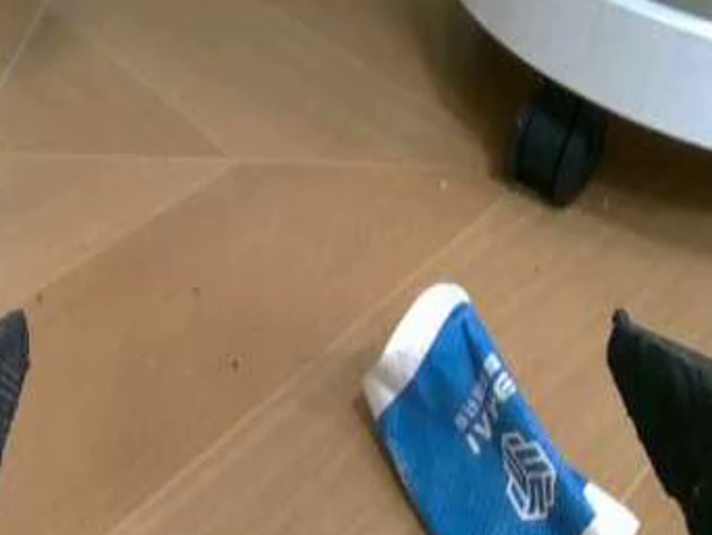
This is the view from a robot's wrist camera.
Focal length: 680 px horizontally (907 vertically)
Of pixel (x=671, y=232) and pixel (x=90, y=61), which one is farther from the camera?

Pixel (x=90, y=61).

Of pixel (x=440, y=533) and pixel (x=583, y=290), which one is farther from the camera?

Pixel (x=583, y=290).

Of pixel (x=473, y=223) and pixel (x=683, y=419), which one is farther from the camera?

Pixel (x=473, y=223).

